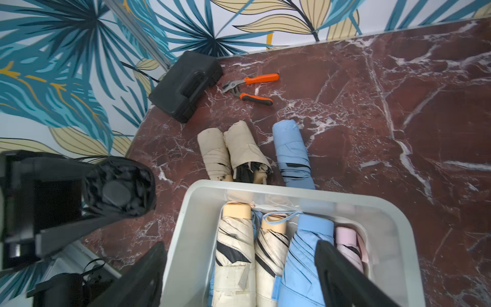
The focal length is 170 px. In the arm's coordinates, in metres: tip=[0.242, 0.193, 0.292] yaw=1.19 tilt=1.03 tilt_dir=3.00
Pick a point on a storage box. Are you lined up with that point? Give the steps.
Storage box: at (197, 212)
Going straight down, the gripper lands at: (291, 255)
Offset right in the image: about -0.146 m
Offset up in the image: about 0.059 m
Image right, in the arm's axes = (cos(yaw), sin(yaw)) = (cos(1.19), sin(1.19)) = (0.372, 0.928)
Image up, in the arm's axes = (-sin(yaw), cos(yaw)) = (-0.928, 0.372)
Move = offset right * image right + offset up * image up = -0.146 * (0.372, 0.928) + 0.059 * (-0.928, 0.372) = (-0.109, -0.114) m
Target = tip + move = (0.242, 0.193) + (-0.109, -0.114) = (0.133, 0.079) m
Length of the move = sqrt((-0.109)^2 + (-0.114)^2) = 0.158 m
Lined up (within 0.02 m)? 0.158 >= 0.02, so no
